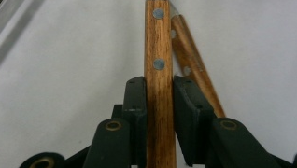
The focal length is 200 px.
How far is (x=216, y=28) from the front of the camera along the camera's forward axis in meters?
0.148

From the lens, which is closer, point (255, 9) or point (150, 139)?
point (150, 139)

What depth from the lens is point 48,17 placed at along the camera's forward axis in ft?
0.461

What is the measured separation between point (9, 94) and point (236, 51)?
0.155 meters

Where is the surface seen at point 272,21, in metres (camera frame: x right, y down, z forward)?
(0.092, -0.047, 0.152)

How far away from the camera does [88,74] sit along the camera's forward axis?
13.3cm

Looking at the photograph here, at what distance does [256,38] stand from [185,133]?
4.32 inches

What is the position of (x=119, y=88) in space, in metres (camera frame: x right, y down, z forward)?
(-0.019, 0.003, 0.133)

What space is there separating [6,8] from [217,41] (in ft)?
0.501

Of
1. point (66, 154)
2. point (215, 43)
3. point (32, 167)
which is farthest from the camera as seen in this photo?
point (215, 43)

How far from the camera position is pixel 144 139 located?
71 mm

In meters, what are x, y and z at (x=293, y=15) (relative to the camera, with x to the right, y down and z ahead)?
(0.110, -0.052, 0.155)

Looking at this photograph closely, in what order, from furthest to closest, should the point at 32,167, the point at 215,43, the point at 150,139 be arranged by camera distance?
the point at 215,43 → the point at 150,139 → the point at 32,167

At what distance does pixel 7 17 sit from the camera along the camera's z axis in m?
0.138

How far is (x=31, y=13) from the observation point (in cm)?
14.0

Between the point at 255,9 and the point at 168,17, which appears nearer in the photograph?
the point at 168,17

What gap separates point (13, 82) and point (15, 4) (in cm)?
5.8

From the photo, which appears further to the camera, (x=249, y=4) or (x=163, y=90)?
(x=249, y=4)

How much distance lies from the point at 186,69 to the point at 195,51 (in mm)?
12

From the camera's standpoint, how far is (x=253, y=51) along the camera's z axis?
0.145 meters

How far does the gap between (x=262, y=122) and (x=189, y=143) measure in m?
0.085

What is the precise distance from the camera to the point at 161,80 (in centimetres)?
8.6

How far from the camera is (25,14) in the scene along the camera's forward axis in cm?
14.0
